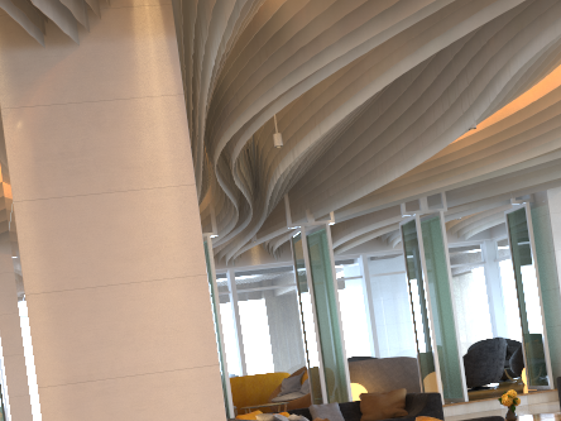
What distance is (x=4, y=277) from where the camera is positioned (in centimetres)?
1670

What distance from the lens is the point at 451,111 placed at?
1273 centimetres

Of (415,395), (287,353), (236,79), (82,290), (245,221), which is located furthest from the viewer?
(287,353)

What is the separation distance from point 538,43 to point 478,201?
10.5 meters

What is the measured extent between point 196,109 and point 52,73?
313 cm

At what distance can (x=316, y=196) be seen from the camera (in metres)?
18.1

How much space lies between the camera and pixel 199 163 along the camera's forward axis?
1356 centimetres

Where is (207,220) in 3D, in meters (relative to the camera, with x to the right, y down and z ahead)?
(-1.24, 0.18, 19.23)

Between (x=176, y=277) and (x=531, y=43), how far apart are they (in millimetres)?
4055

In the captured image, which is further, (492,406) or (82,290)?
(492,406)

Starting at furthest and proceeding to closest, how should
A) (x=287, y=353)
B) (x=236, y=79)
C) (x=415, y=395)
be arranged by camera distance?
(x=287, y=353) → (x=415, y=395) → (x=236, y=79)

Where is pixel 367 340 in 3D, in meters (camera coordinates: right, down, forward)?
(2.01, 3.02, 26.08)

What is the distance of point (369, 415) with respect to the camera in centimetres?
1465

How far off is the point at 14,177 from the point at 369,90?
406 cm

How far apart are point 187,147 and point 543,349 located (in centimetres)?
1274

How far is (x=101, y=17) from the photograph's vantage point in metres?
7.81

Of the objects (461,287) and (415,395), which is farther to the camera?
(461,287)

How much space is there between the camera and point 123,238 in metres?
7.60

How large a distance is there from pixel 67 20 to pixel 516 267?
13966mm

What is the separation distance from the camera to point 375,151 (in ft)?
48.6

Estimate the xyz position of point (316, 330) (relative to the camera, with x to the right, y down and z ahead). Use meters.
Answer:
(0.58, 1.94, 18.12)

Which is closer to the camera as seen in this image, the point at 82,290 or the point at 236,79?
the point at 82,290

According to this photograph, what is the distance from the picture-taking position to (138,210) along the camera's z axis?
7.65 meters
